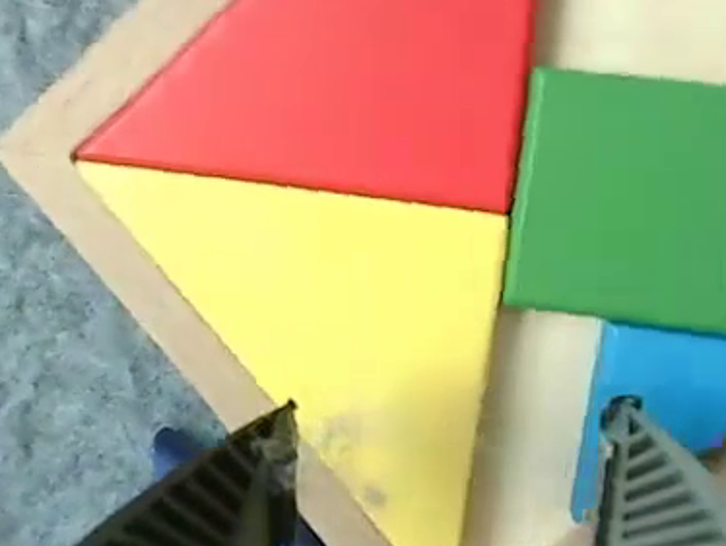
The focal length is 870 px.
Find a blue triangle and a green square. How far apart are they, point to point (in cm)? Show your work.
Blue triangle: at (699, 379), depth ≈ 13.5 cm
Green square: at (641, 195), depth ≈ 12.9 cm
Difference across the image ≈ 3.0 cm
Depth difference = 13.5 − 12.9 = 0.6 cm
Distance = √(difference across the image² + depth difference²) = √(3.0² + 0.6²) = 3.1 cm
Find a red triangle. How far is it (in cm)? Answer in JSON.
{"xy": [377, 22], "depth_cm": 12.9}
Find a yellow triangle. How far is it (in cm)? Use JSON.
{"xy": [330, 311], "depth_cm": 14.1}
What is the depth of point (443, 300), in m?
0.138
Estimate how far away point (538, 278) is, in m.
0.134
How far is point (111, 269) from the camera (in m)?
0.146
